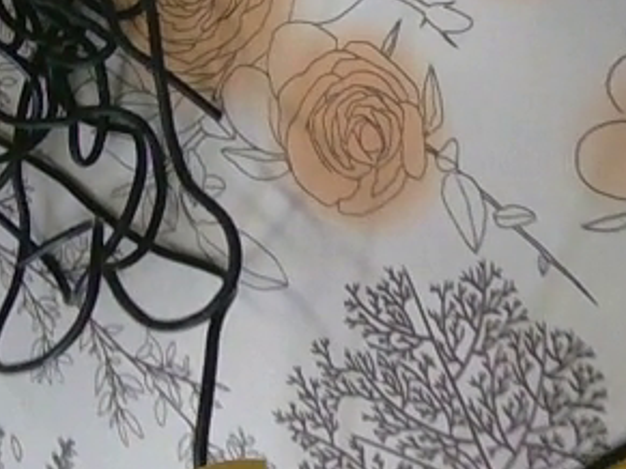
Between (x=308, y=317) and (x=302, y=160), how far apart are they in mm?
26

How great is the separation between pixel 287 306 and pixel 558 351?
0.151 feet

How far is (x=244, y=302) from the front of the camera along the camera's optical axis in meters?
0.146

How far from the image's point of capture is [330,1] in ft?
0.434

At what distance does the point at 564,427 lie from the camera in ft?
0.385

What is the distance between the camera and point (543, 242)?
0.117 meters

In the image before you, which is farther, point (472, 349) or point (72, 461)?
point (72, 461)

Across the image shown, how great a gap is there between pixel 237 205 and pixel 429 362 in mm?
43

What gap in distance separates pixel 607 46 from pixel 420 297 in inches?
1.82

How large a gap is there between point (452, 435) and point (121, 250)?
2.78 inches

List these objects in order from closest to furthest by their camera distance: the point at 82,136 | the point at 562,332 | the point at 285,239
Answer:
the point at 562,332
the point at 285,239
the point at 82,136

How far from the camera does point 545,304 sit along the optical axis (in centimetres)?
11.7

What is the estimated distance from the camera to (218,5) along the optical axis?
145 millimetres

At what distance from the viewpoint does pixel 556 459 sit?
4.67 inches

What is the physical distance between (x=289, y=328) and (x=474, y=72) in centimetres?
5.2

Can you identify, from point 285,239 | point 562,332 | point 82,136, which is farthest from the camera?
point 82,136

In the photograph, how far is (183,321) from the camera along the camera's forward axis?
0.501 feet

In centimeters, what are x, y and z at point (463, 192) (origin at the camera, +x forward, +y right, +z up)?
(12.3, 2.2, 0.6)

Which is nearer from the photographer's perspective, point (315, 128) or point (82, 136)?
point (315, 128)

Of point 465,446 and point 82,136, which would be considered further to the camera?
point 82,136

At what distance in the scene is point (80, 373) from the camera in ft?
0.554

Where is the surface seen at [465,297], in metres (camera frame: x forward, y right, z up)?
(0.124, 0.023, -0.009)

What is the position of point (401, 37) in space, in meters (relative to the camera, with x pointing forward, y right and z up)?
(0.126, 0.014, 0.030)
